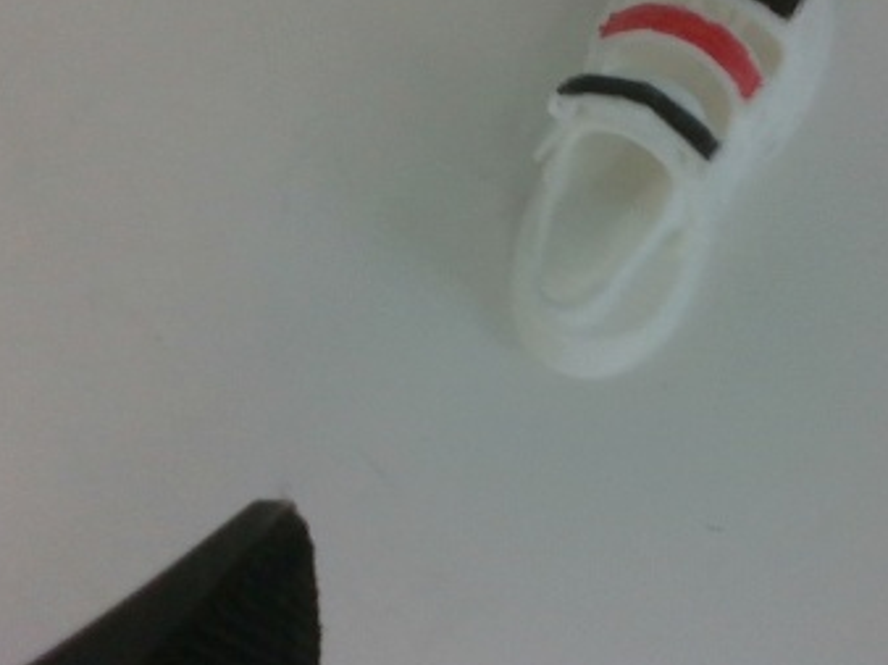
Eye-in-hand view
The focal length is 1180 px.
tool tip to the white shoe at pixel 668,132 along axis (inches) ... 6
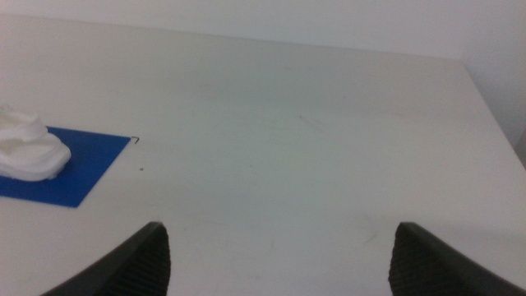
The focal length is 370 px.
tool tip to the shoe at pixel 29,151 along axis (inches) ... 8
